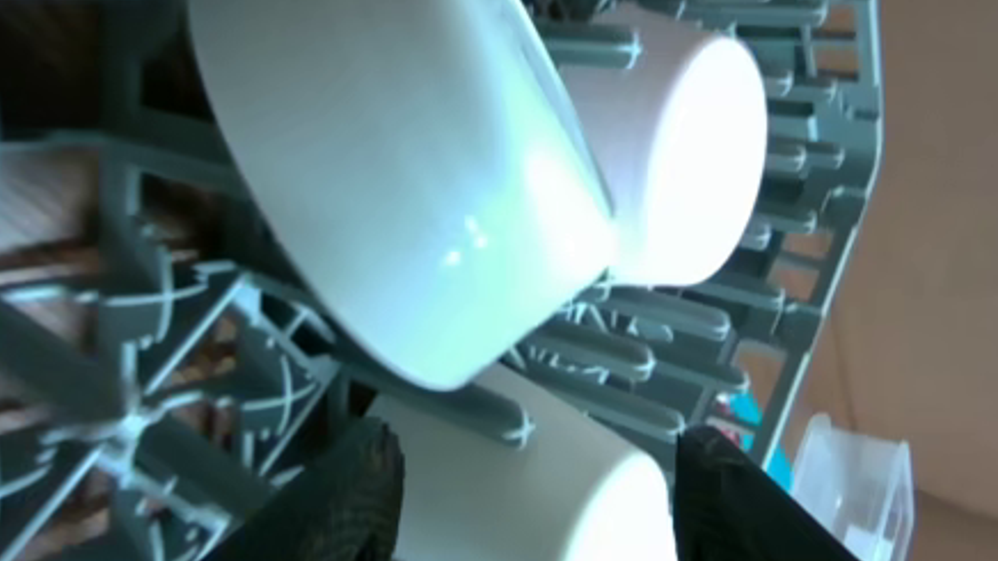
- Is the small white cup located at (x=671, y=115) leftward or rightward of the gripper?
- right
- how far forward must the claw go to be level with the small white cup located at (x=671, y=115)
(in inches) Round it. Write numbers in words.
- seven inches
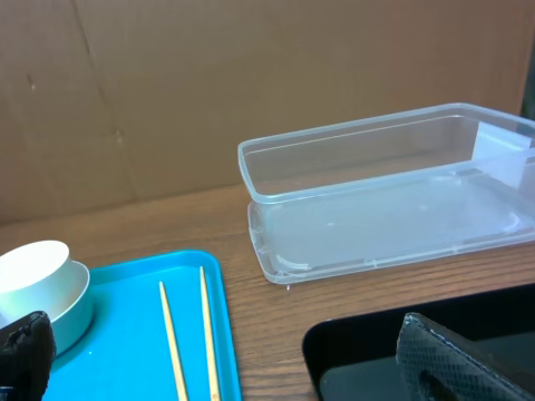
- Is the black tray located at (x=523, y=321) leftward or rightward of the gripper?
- right
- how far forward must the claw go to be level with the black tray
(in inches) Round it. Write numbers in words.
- six inches
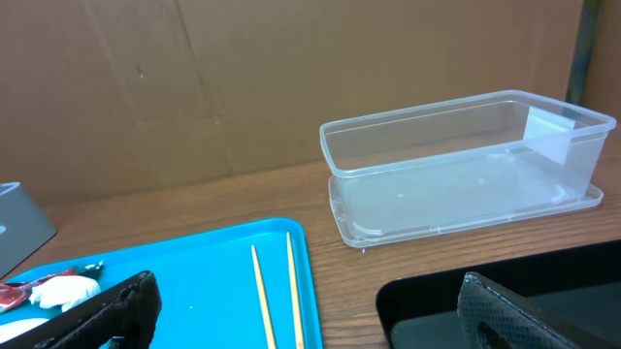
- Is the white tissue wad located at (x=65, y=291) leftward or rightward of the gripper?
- left
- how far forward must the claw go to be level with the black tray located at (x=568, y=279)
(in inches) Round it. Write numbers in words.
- six inches
